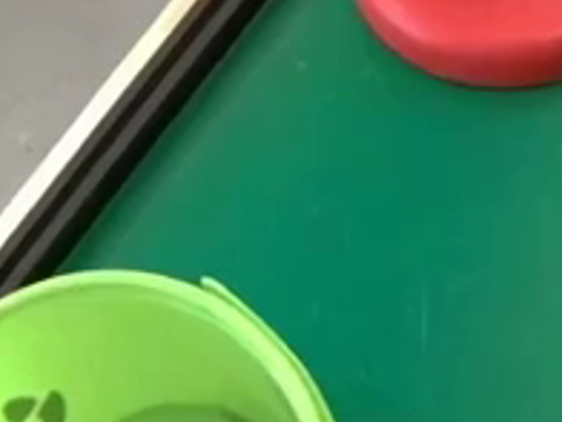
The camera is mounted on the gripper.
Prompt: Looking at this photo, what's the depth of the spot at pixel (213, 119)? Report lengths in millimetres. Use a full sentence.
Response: The estimated depth of the spot at pixel (213, 119) from the camera is 442 mm.

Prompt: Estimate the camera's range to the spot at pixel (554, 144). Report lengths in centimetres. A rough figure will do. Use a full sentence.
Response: The camera is separated from the spot at pixel (554, 144) by 41 cm.

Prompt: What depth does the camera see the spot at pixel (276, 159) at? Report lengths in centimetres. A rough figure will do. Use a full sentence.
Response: The distance from the camera to the spot at pixel (276, 159) is 43 cm.

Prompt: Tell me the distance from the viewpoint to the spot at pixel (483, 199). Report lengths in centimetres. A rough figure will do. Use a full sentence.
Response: Looking through the camera, the spot at pixel (483, 199) is about 41 cm away.

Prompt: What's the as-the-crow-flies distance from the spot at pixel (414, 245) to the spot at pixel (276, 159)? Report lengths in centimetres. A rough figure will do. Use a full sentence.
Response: The distance of the spot at pixel (414, 245) from the spot at pixel (276, 159) is about 7 cm.

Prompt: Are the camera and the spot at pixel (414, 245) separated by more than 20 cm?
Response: yes

